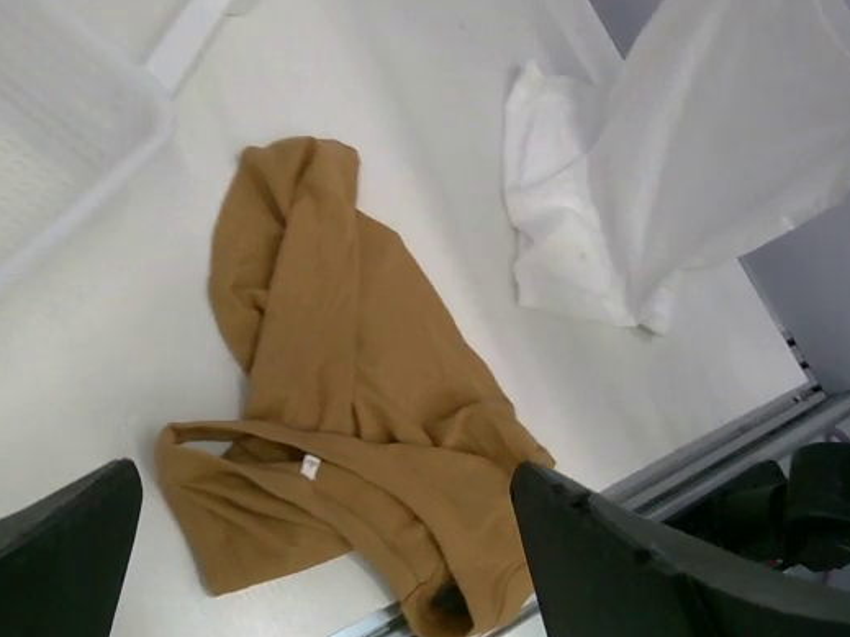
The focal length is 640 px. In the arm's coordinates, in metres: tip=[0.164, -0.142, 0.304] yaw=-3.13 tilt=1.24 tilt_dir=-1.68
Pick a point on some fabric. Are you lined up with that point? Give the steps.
Fabric: pixel (367, 385)
Spot straight below the gripper: (178, 574)
Error right in the image ≈ 0.123 m
Error up in the image ≈ 0.139 m
Image right, in the arm's axes = (cos(yaw), sin(yaw)) = (cos(-3.13), sin(-3.13)) = (-1.000, -0.012)
Image up, in the arm's axes = (-sin(yaw), cos(yaw)) = (0.012, -1.000)
Move = error right × image right + error up × image up = 0.123 × (-1.000, -0.012) + 0.139 × (0.012, -1.000) = (-0.121, -0.140) m
Goal = tip + move = (0.164, -0.142) + (-0.121, -0.140) = (0.043, -0.282) m
Length of the move = √((-0.121)² + (-0.140)²) = 0.185 m
Lined up (within 0.02 m)? 0.185 ≥ 0.02, so no
